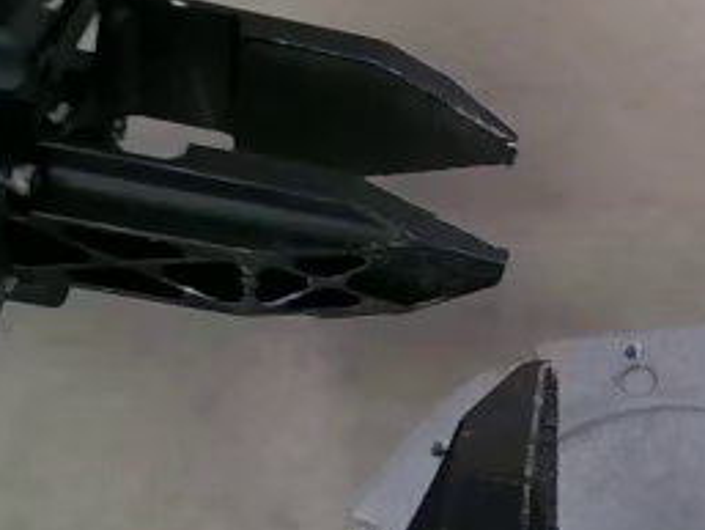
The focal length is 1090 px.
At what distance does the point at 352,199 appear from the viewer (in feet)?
0.52

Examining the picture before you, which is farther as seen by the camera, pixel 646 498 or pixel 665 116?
pixel 665 116

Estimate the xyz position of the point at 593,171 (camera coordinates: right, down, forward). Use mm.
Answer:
(48, -18, 210)

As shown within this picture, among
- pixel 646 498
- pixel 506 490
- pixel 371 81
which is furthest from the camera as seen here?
pixel 371 81

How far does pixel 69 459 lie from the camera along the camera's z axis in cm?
19.7

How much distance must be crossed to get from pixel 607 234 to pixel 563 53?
5.5 centimetres

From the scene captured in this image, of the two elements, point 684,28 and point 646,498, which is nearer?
point 646,498

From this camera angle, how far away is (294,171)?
0.524 ft

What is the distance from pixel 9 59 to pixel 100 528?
0.08 m

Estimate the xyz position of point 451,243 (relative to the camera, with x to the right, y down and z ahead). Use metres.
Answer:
(0.015, -0.003, 0.163)

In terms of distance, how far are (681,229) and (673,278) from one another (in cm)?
1.2

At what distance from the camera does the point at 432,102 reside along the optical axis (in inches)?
7.45

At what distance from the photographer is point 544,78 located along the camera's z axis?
231mm

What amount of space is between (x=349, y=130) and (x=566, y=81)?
59 millimetres

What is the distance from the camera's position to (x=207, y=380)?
0.658 feet

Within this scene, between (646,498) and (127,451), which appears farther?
(127,451)

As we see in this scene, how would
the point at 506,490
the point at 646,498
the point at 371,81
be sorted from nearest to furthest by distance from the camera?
the point at 506,490
the point at 646,498
the point at 371,81

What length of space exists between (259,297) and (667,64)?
0.360 feet

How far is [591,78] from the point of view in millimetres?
228

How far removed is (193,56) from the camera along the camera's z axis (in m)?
0.19

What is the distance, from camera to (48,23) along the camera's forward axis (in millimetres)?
154

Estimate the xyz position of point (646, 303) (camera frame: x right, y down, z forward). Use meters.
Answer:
(0.052, 0.007, 0.187)

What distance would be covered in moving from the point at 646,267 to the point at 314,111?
0.07 m
